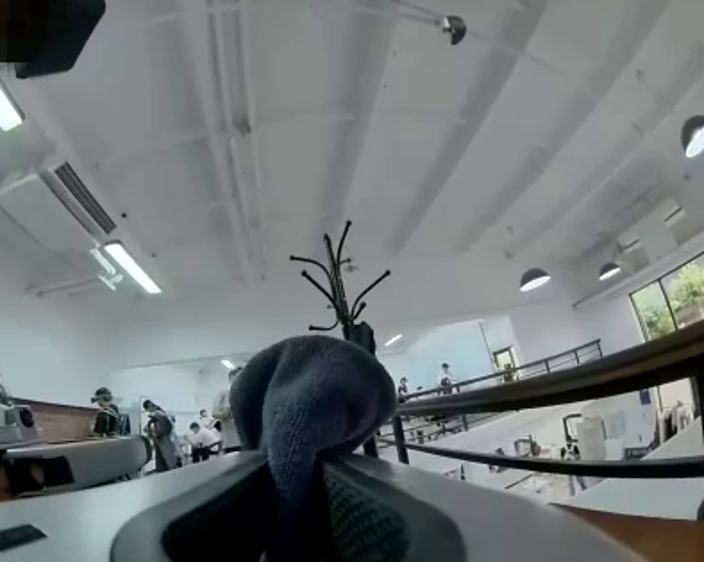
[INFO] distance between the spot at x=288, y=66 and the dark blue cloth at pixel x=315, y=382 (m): 3.60
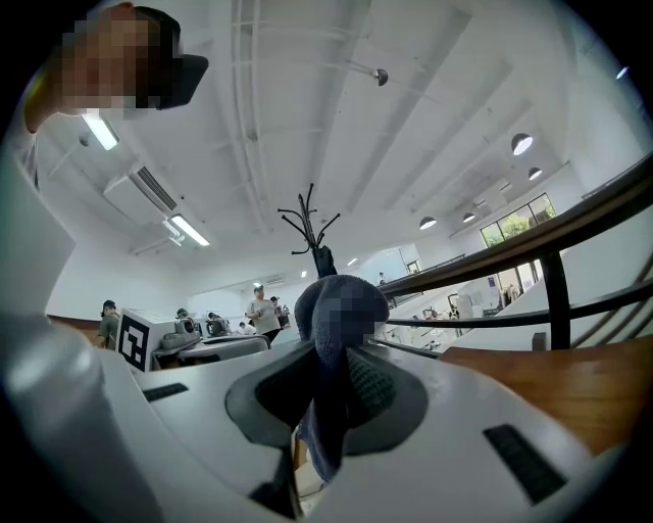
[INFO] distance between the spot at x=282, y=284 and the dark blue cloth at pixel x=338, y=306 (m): 5.95
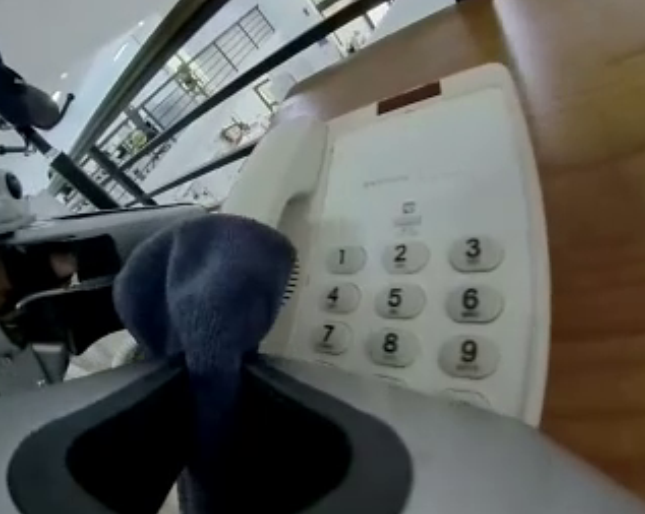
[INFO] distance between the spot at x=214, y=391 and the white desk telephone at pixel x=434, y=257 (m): 0.09
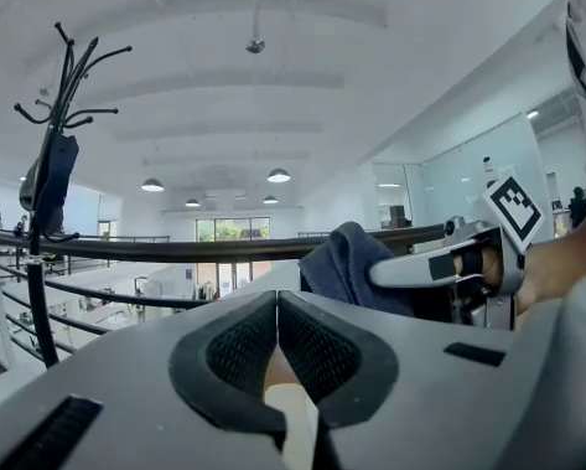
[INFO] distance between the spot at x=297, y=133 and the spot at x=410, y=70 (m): 3.55
